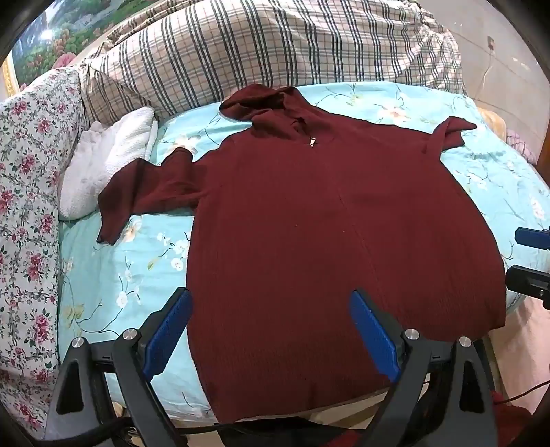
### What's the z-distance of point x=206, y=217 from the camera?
It's roughly 32.9 centimeters from the lens.

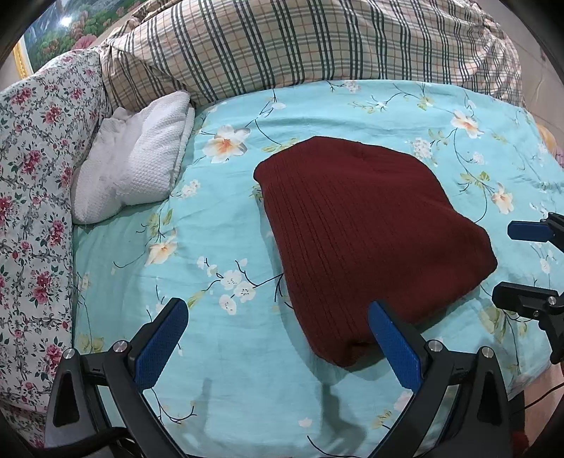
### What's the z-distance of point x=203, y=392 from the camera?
It's roughly 17.6 centimeters from the lens.

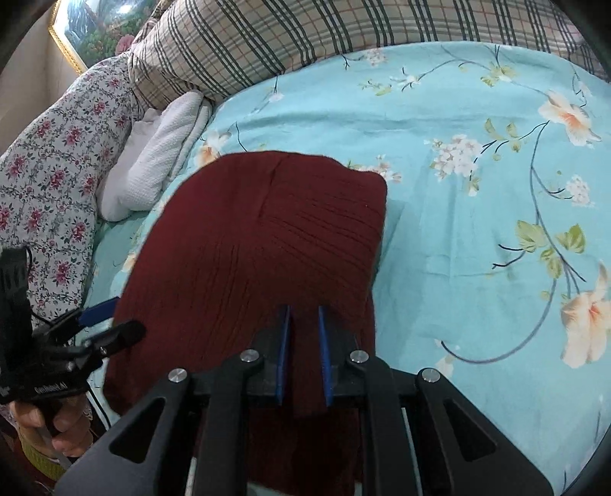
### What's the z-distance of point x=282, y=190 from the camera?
It's roughly 17.4 centimeters from the lens.

